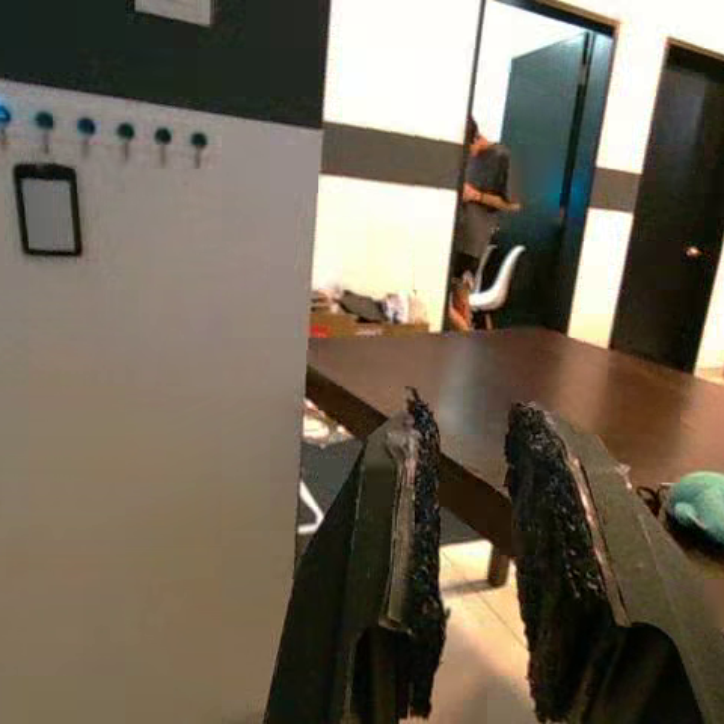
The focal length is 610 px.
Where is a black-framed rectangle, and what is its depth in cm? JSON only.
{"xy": [49, 207], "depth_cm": 62.1}
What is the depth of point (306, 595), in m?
0.074
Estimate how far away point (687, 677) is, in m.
0.062
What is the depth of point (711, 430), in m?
0.853
